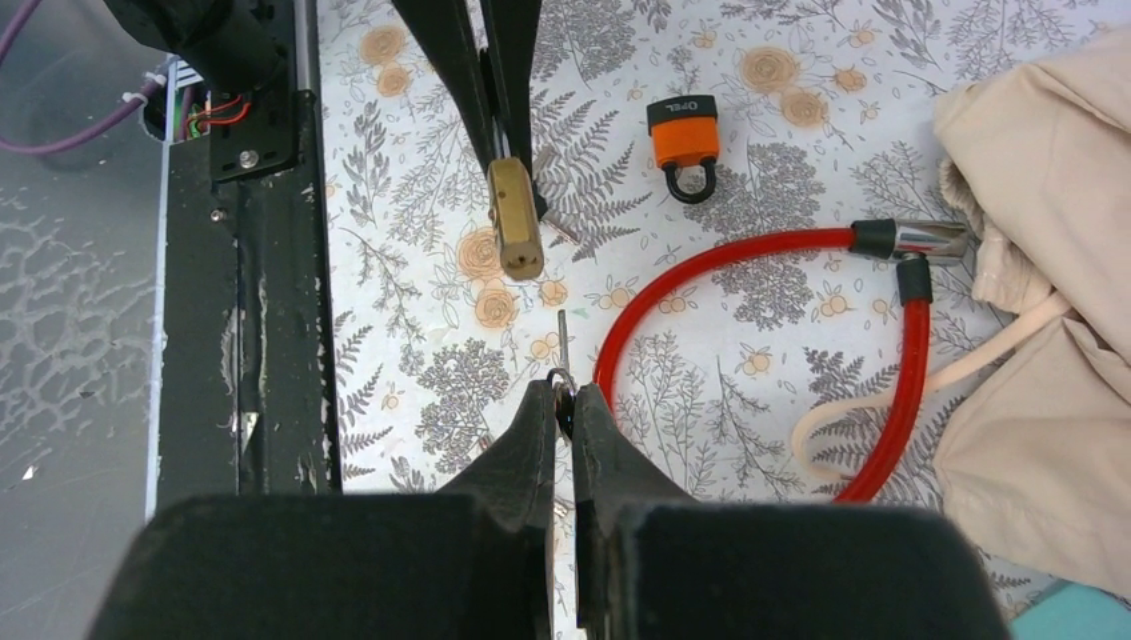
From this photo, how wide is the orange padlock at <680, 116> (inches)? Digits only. 1.7
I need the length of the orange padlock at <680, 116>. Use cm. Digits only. 7.1
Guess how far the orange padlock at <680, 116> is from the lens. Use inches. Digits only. 14.9
